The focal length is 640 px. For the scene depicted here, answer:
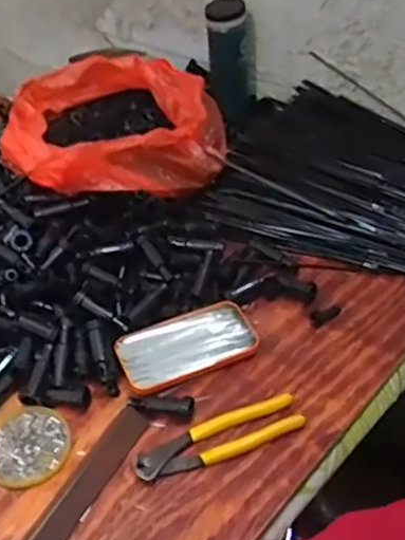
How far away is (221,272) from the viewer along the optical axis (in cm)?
76.1

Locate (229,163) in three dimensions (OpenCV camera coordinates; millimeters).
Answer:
(38, -147, 892)

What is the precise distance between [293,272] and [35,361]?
323 millimetres

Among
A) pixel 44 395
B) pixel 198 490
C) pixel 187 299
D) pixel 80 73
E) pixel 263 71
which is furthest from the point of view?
pixel 263 71

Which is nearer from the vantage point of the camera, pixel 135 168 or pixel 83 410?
pixel 83 410

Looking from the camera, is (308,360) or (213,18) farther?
(213,18)

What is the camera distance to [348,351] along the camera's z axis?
26.91 inches

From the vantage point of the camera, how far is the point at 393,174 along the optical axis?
87.6 cm

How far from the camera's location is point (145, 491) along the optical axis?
0.56 meters

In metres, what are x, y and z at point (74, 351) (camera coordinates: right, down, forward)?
(-0.134, 0.085, 0.659)

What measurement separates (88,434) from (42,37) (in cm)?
111.8

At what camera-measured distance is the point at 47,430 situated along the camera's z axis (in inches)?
24.25

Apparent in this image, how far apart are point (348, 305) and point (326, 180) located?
0.21 meters

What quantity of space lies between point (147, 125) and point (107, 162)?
0.14 metres

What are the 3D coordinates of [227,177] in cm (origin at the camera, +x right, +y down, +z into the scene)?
(3.4, -12.6, 87.5)

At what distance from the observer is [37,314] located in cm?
71.8

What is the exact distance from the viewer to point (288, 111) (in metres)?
0.99

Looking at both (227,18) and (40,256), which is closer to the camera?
(40,256)

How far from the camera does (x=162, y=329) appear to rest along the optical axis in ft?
2.28

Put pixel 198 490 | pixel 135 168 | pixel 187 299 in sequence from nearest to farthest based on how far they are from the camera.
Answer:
pixel 198 490 → pixel 187 299 → pixel 135 168

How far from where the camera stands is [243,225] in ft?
2.71

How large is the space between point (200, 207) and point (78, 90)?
26.3 cm

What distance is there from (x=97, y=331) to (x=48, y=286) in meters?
0.09
